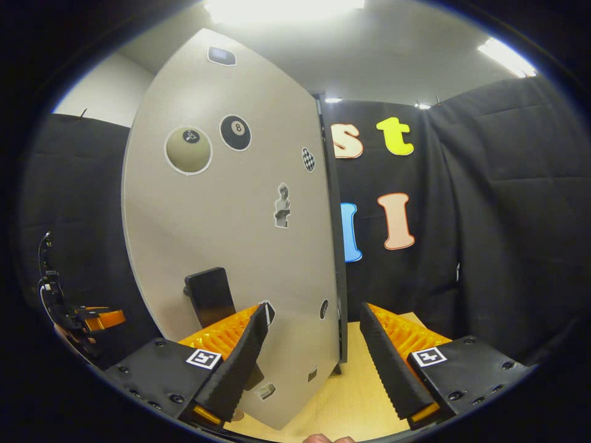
### Find the door. Give the pixel, then the depth in inches.
224,202, 6.5 inches

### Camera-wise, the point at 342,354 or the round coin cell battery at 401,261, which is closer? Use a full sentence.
I can't tell, because I don't see any round coin cell battery.

### Distance of the point at 438,283 from camera < 63 inches? True or false?
True.

